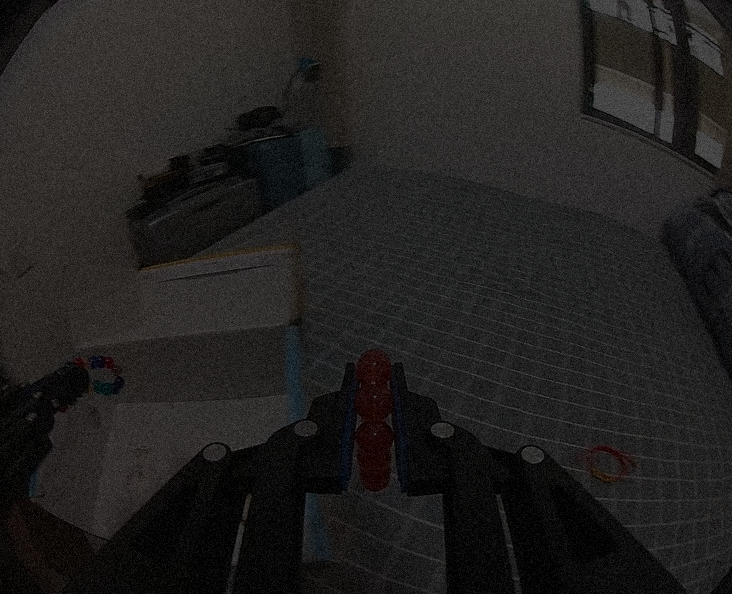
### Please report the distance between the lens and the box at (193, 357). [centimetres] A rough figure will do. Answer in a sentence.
It's roughly 30 cm from the lens.

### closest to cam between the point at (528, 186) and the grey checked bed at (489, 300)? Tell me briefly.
The grey checked bed at (489, 300).

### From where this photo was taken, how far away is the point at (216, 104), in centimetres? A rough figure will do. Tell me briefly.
Depth: 86 cm.

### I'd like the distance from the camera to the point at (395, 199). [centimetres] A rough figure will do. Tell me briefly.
97 cm, roughly.

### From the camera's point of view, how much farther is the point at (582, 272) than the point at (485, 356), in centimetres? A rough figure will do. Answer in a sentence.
It's 21 cm deeper.

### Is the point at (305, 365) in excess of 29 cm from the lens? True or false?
true

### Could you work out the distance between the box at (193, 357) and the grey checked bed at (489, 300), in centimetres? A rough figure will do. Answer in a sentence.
My estimate is 52 cm.

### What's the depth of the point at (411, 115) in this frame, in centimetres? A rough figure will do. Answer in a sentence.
The depth is 103 cm.

